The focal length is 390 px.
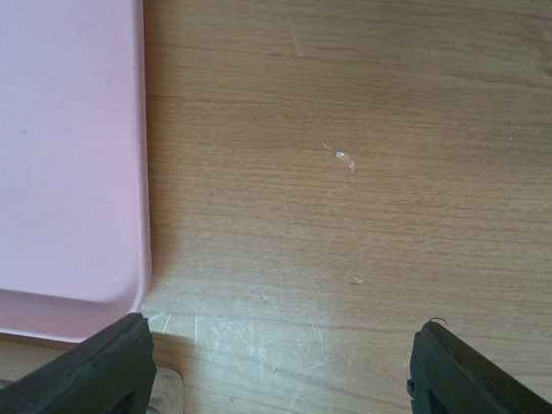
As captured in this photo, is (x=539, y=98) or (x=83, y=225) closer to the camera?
(x=539, y=98)

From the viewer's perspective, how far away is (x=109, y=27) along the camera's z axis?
0.433ft

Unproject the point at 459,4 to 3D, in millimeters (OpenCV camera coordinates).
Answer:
(56, -62, 116)

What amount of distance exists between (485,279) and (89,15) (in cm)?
16.7

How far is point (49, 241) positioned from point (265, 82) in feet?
0.36

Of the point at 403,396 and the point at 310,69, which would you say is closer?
the point at 310,69

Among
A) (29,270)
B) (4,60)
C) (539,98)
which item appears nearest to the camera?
(539,98)

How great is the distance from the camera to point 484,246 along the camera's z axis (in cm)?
13.5

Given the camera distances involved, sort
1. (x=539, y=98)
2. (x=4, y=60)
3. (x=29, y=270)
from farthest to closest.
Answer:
(x=29, y=270) → (x=4, y=60) → (x=539, y=98)

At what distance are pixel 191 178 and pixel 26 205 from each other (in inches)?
2.78

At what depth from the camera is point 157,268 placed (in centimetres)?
15.7

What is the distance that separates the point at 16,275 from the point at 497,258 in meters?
0.19

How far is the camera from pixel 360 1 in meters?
0.12

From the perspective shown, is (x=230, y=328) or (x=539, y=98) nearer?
(x=539, y=98)

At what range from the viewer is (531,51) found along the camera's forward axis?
117 mm

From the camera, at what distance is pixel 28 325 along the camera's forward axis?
0.522 ft

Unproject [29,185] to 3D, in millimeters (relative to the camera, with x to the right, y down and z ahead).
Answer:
(-97, -8, 153)

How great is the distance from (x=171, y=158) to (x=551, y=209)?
133 millimetres

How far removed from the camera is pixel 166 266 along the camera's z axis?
0.512 ft

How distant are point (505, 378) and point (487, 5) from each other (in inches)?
4.19

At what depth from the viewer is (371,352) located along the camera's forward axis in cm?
15.3

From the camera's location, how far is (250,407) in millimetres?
169

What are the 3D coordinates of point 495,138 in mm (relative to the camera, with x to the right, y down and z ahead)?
(72, -23, 125)
